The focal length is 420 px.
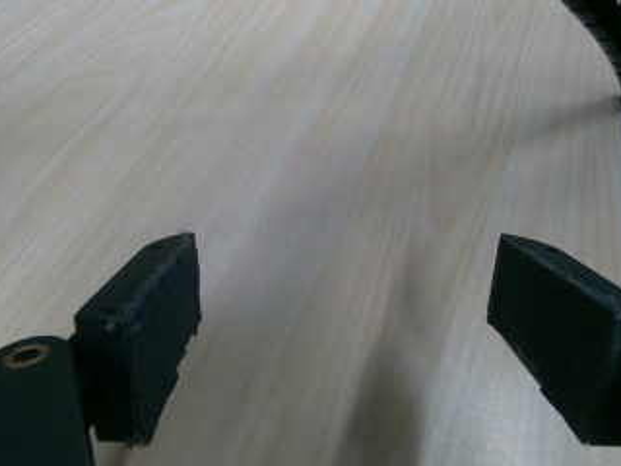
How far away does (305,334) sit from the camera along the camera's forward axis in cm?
13.8

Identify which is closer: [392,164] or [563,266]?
[563,266]

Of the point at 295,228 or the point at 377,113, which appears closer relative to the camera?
the point at 295,228

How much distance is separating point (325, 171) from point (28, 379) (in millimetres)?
135

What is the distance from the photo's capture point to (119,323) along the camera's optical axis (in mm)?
65

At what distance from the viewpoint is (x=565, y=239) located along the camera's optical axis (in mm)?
161

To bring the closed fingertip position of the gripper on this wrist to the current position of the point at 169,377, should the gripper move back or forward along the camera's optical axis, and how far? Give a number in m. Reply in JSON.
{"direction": "back", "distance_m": 0.033}

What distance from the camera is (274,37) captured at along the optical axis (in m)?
0.23

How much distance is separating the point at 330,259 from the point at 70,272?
0.304 ft

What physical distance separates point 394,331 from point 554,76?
16.6cm

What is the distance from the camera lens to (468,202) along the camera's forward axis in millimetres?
169

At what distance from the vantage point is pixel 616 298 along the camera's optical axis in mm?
69

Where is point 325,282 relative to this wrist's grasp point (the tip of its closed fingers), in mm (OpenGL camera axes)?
(-4, -10, -35)

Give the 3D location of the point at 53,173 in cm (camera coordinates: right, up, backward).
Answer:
(-10.6, 2.4, -17.2)

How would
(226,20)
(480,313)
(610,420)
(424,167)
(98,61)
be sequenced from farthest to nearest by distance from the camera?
(226,20), (98,61), (424,167), (480,313), (610,420)

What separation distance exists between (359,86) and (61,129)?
14.0cm

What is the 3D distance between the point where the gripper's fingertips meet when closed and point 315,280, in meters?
0.04

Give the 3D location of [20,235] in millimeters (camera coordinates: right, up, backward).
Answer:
(-108, -1, -156)

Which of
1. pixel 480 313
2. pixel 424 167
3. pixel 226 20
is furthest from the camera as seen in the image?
pixel 226 20

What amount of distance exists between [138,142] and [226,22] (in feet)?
0.32

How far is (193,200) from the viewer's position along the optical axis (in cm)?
16.6

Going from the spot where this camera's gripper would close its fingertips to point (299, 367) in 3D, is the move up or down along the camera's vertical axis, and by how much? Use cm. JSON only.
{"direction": "down", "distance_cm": 3.5}

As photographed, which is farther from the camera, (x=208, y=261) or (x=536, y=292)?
(x=208, y=261)

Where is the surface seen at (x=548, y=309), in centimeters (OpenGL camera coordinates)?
(4.6, -1.5, -8.1)

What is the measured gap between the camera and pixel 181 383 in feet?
0.42

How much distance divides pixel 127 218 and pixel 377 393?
0.364 feet

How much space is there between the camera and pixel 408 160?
0.18m
